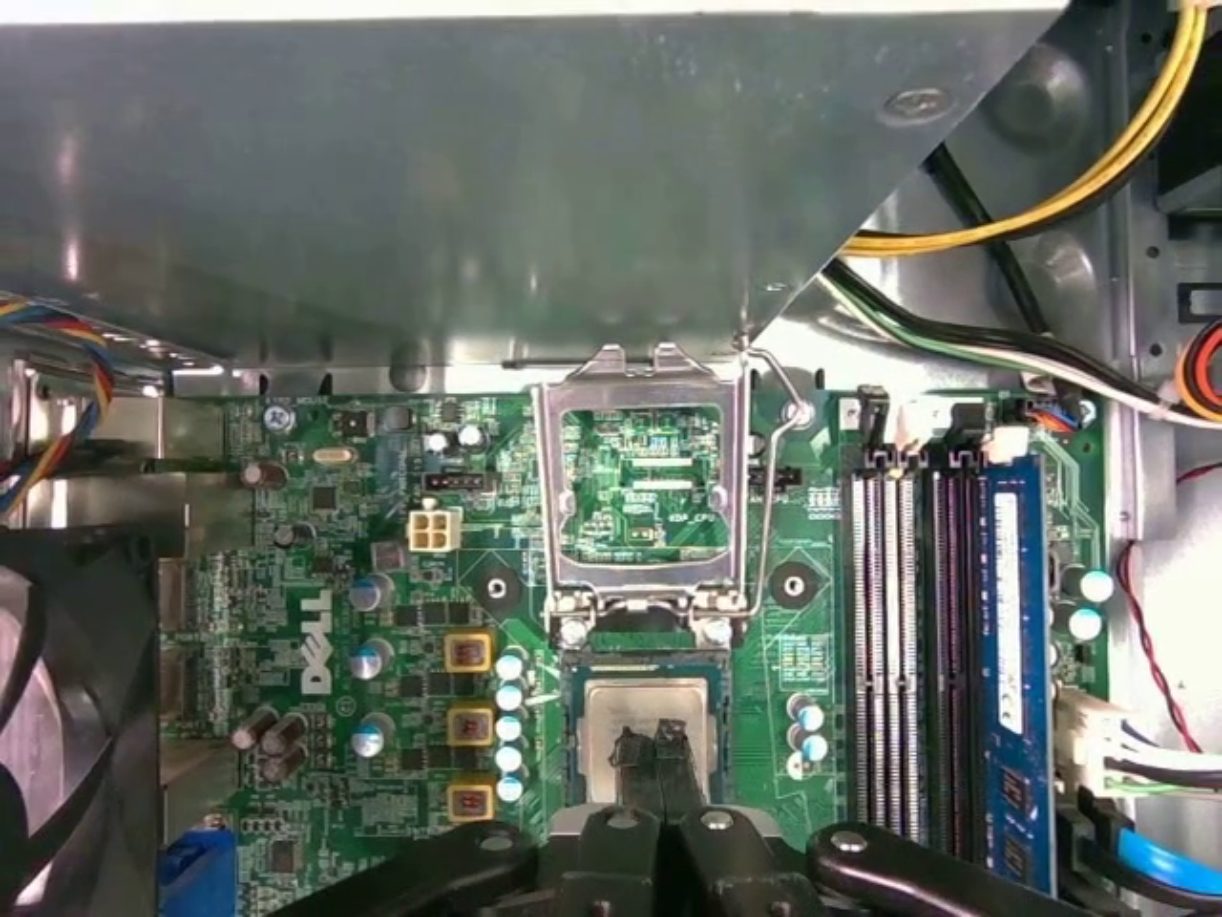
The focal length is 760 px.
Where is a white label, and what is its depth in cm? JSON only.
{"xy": [1007, 591], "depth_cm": 17.0}
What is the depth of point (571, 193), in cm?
8.5
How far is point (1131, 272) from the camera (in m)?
0.20
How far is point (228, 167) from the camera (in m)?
0.08
